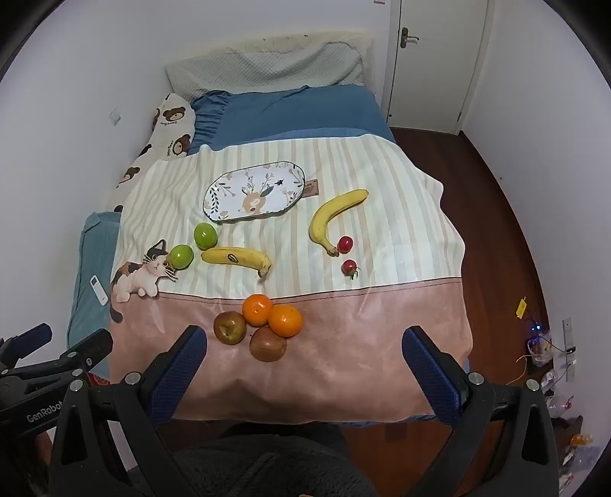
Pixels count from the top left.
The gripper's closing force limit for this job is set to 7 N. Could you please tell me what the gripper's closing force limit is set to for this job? It is 7 N.
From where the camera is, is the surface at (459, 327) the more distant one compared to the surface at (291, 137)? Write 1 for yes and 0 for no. 0
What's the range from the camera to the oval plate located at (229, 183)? roughly 57.3 cm
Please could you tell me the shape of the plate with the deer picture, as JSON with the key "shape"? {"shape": "oval"}
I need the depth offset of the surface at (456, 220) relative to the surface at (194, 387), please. roughly 98.8 cm
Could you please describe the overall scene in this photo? The photo looks down on a bed in a white-walled room, with a striped cloth and a brownish-pink cover spread over its near end. Several fruits, a cat-shaped item and a decorated plate are laid out on it. Black gripper arms with blue pads reach in from the bottom corners, and a white door stands at the back beside a dark wooden floor.
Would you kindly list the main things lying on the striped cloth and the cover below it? There are two bananas, two green fruits, two orange fruits, two brownish round fruits, two small red items, a decorated plate and a cat-shaped item.
